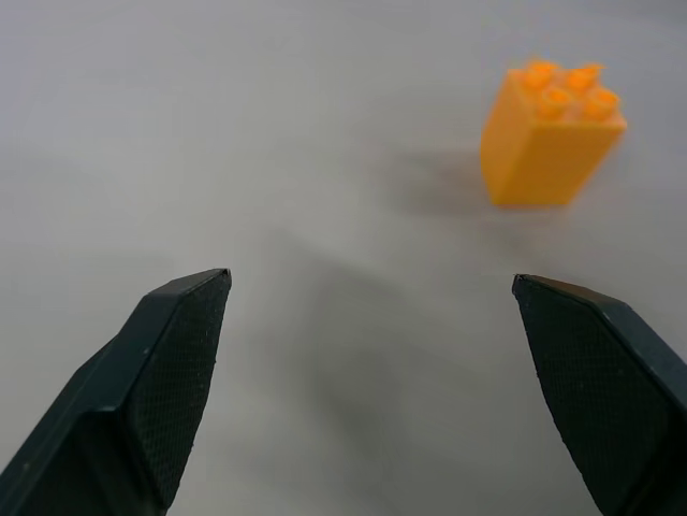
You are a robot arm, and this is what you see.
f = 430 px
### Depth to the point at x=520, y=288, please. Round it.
Approximately 10 cm.

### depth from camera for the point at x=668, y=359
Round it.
Approximately 6 cm.

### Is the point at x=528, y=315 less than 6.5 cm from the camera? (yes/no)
No.

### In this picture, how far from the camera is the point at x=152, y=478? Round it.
Approximately 6 cm.

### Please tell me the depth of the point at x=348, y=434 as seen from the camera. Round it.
Approximately 11 cm.

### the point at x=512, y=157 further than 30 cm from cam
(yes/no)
No.

